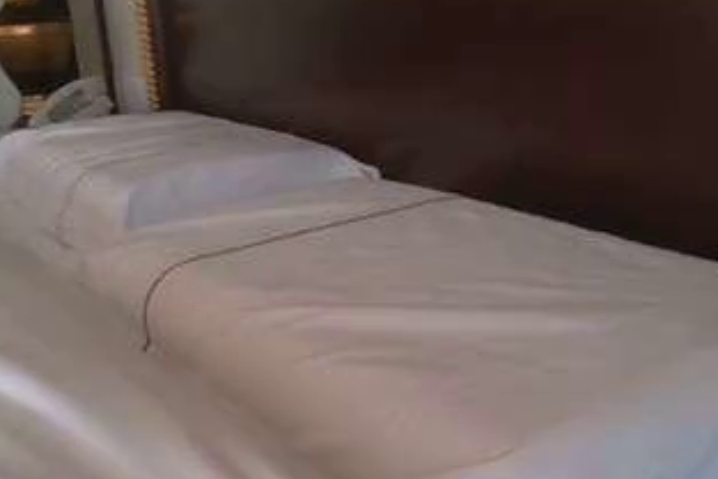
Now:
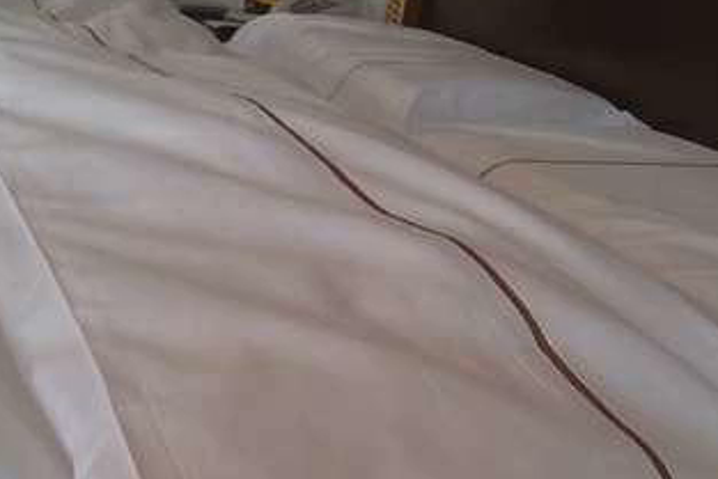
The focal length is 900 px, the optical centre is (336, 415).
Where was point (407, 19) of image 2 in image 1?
[162, 102]
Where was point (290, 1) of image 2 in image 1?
[48, 108]
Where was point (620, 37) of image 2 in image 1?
[334, 84]
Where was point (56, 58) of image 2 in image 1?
out of view
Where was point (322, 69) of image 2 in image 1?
[53, 184]
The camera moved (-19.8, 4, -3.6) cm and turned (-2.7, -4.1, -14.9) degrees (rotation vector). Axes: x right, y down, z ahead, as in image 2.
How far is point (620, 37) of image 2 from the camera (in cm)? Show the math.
Match in image 1: (334, 84)
Lens distortion: small
Without the rotation = (334, 84) rotated by (2.7, 4.1, 14.9) degrees = (491, 53)
Shift in x = 491 - 620 = -129 px
Pixels from centre = 491 - 336 = 155 px
Depth = (focal length * move right - pixels from centre * move ahead) / shift = (900 * (-19.8) - 155 * (-3.6)) / (-129) = (-17820 - (-558)) / (-129) = -17262 / (-129) = 133.8 cm
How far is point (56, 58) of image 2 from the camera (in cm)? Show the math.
Match in image 1: out of view, so can't triangulate
Depth ~ 76.5 cm
